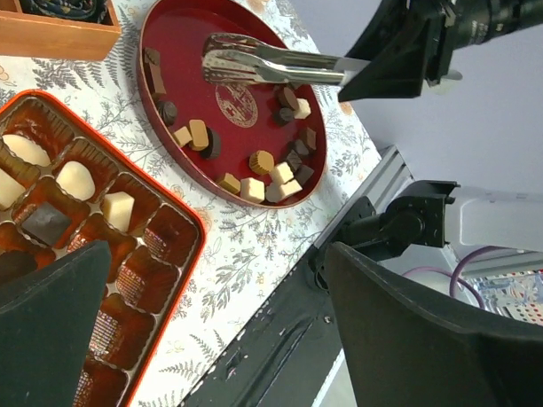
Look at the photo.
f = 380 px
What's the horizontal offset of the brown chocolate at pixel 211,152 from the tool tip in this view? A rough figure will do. left by 1 centimetre
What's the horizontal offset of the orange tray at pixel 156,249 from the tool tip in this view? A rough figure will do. left by 6 centimetres
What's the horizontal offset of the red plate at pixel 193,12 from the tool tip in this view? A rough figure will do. left by 4 centimetres
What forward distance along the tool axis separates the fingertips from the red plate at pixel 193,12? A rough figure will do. 43 centimetres
